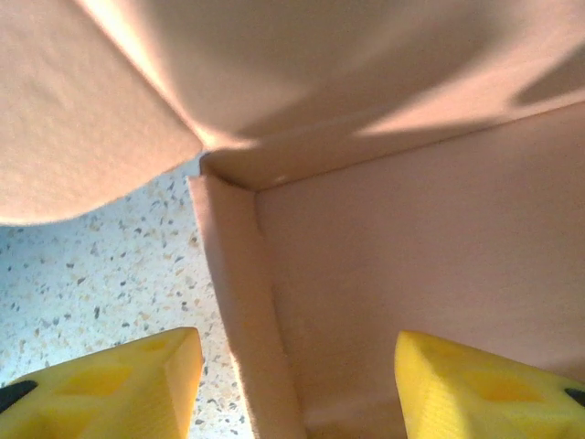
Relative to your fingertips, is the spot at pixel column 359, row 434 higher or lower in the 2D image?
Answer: lower
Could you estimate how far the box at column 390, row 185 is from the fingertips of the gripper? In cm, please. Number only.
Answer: 7.3
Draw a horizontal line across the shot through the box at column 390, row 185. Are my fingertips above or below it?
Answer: below
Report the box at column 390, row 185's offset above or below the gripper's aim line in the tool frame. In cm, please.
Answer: 2.3 up
